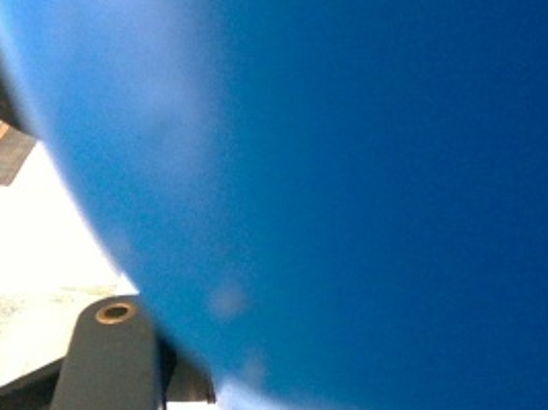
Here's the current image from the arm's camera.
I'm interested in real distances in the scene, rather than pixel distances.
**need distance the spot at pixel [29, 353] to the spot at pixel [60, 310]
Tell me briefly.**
Roughly 3.7 centimetres in a straight line.

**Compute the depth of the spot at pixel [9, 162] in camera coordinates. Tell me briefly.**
119.7 centimetres, roughly.

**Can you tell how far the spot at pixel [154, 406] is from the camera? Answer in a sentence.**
The camera is 6.4 centimetres from the spot at pixel [154, 406].

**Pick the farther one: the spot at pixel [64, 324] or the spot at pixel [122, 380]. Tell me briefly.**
The spot at pixel [64, 324], by depth.

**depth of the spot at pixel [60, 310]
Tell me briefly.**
Estimated at 34.4 centimetres.

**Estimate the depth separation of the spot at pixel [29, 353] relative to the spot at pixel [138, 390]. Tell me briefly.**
24.9 centimetres, approximately.

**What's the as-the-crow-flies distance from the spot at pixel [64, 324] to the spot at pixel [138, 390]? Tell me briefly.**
approx 30.5 centimetres

